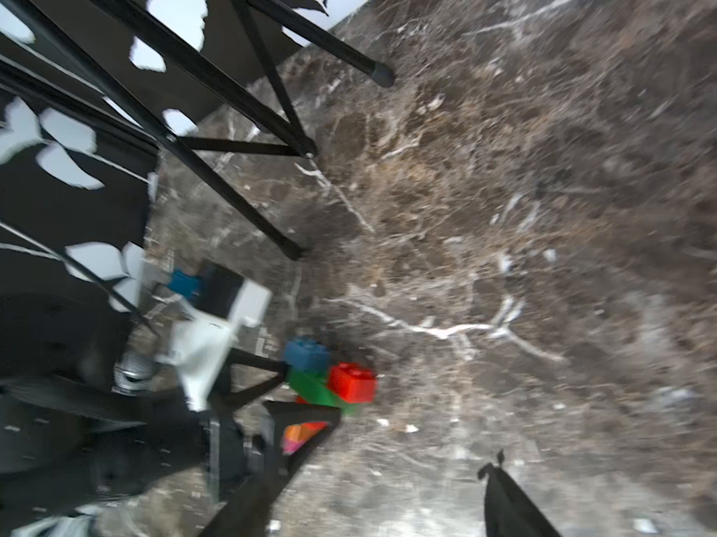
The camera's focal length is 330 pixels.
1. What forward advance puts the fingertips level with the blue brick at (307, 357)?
I'd say 19.5 centimetres.
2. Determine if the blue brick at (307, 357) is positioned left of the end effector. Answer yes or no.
yes
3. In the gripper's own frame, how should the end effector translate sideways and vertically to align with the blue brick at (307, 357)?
It's 6.5 centimetres to the left and 9.9 centimetres down.
